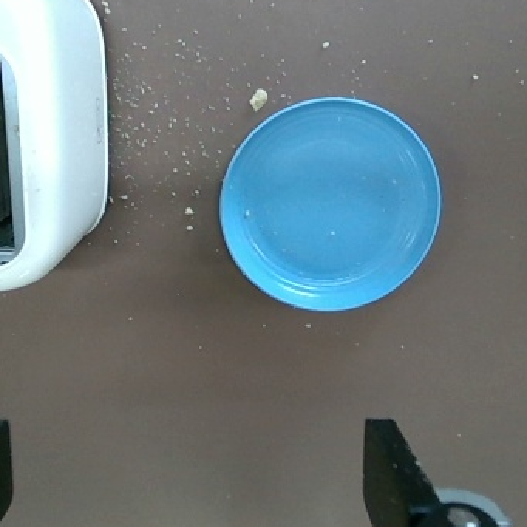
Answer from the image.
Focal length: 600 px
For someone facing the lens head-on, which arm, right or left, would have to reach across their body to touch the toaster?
left
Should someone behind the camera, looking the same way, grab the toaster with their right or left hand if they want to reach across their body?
right
